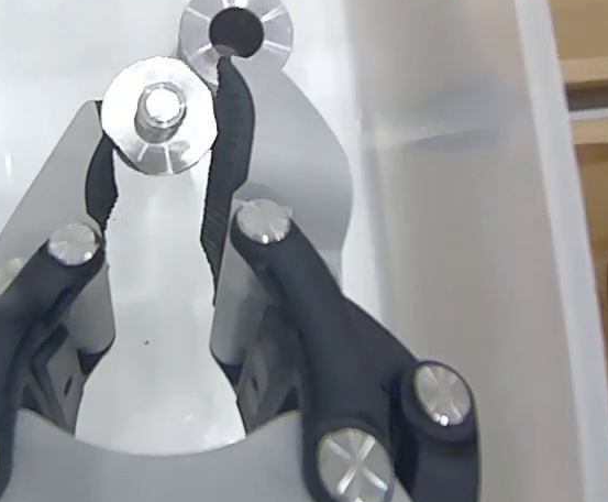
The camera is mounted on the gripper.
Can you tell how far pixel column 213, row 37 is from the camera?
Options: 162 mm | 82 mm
162 mm
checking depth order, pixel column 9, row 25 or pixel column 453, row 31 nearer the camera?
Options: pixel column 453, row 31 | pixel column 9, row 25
pixel column 453, row 31
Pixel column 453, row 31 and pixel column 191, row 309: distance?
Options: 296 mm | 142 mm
142 mm
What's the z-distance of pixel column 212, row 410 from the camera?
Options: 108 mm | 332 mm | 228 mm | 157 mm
228 mm
